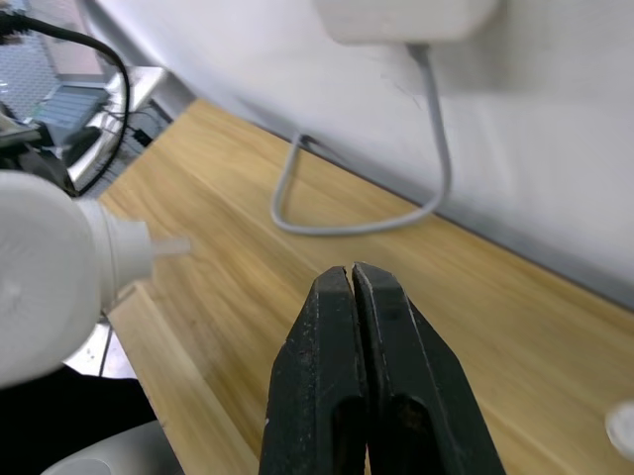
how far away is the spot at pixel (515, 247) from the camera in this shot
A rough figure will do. 32 centimeters
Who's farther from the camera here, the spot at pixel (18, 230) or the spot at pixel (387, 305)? the spot at pixel (18, 230)
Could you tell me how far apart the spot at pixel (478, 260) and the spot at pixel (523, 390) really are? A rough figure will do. 9 centimeters
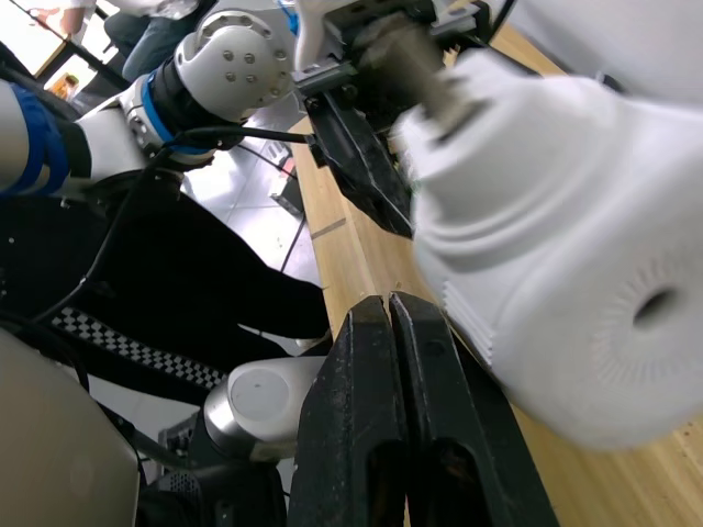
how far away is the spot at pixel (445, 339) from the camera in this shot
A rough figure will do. 7 centimeters
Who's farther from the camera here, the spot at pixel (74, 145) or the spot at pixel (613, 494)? the spot at pixel (74, 145)
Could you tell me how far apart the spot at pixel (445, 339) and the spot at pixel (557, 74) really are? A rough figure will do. 39 centimeters
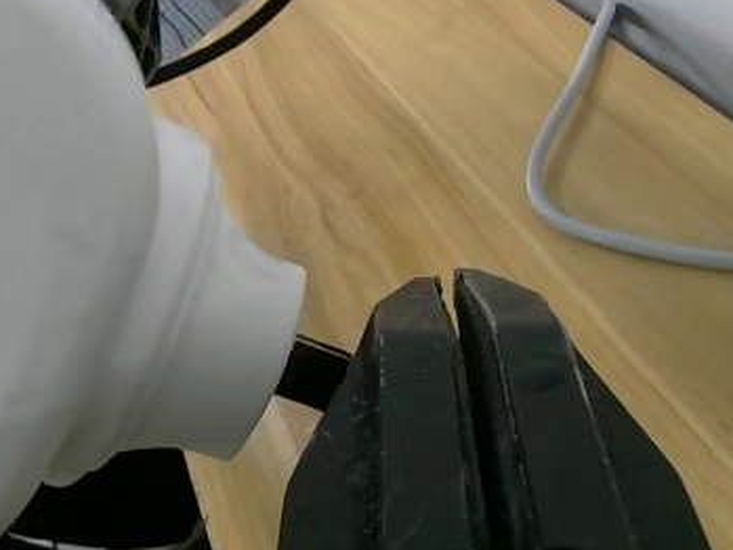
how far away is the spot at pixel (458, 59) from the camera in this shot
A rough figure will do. 44 centimeters
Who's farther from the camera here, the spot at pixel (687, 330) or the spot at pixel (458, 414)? the spot at pixel (687, 330)
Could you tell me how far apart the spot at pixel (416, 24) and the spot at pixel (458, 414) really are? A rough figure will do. 43 centimeters
